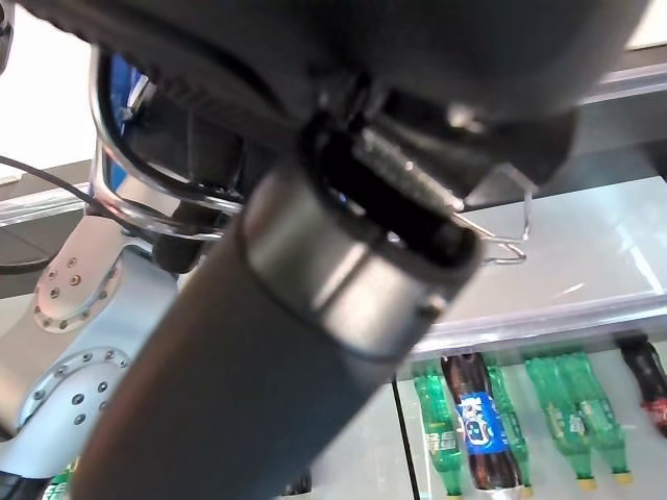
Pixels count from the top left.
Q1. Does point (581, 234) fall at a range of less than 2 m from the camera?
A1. Yes.

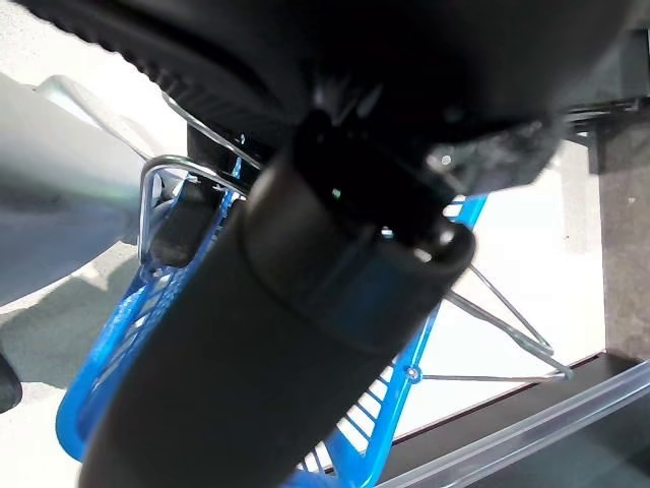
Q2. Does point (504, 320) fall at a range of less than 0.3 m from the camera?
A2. No.

